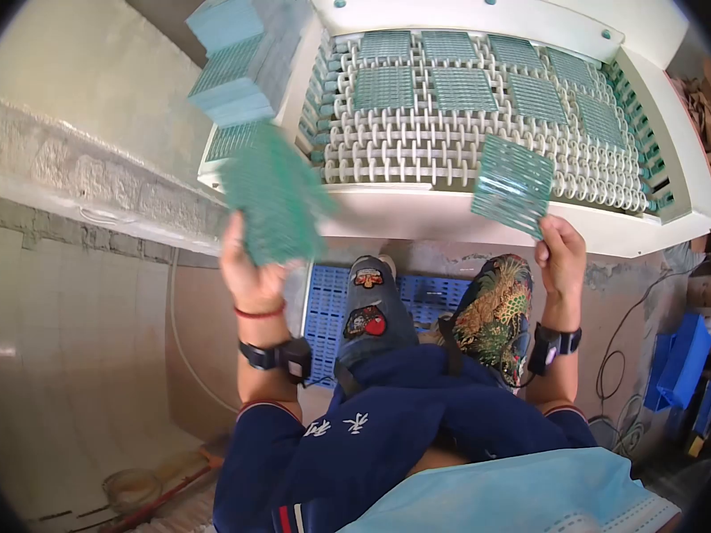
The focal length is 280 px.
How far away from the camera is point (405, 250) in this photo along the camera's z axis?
1.31 metres

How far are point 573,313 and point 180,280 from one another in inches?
84.00

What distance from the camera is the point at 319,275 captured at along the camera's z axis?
1.38 meters

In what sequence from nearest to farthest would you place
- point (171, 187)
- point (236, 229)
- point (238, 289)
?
point (236, 229), point (238, 289), point (171, 187)

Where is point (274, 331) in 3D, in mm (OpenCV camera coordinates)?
(-100, 80, 325)

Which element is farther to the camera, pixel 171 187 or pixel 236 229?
pixel 171 187

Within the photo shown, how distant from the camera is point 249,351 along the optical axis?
33.3 centimetres

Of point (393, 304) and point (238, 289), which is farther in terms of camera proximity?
point (393, 304)

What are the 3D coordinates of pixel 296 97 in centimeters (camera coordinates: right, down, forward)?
(-9.4, -27.2, 37.3)

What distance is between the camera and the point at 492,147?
0.30 meters

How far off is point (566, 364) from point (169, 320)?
2.30 meters

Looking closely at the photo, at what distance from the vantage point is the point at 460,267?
1.21 m

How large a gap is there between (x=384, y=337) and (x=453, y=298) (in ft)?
2.42

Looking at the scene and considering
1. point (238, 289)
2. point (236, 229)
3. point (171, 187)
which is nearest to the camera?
point (236, 229)

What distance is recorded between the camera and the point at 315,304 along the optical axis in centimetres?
136.5

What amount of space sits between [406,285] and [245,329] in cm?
101.8

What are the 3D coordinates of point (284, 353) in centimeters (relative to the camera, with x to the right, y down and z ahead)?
(-9.1, 11.1, 33.2)

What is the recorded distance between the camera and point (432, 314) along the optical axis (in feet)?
3.96

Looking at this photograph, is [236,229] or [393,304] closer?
[236,229]

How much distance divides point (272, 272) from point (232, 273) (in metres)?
0.04

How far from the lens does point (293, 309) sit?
4.674 ft

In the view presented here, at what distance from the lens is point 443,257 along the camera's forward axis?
1254mm

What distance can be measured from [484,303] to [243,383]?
1.634 ft
